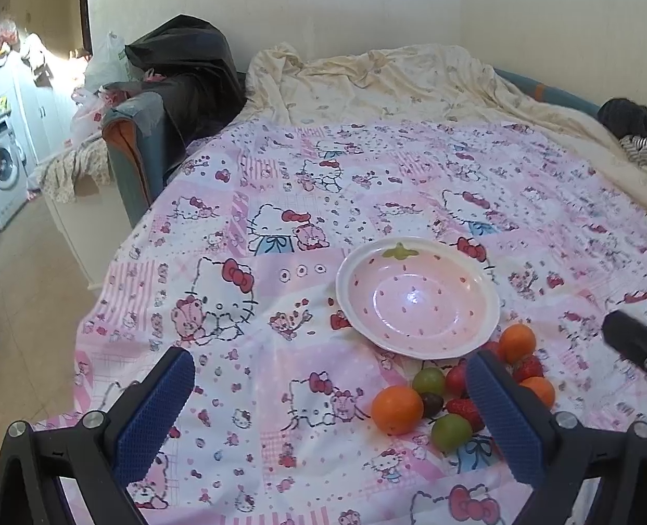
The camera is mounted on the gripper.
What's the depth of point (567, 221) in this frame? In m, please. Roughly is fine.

0.48 m from the camera.

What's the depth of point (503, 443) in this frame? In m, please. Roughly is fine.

0.07 m from the camera.

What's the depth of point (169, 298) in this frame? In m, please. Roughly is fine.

0.34 m from the camera.

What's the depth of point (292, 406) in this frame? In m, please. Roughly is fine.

0.26 m from the camera.

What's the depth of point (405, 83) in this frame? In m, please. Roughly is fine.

1.27 m from the camera.

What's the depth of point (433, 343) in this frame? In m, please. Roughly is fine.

0.33 m from the camera.

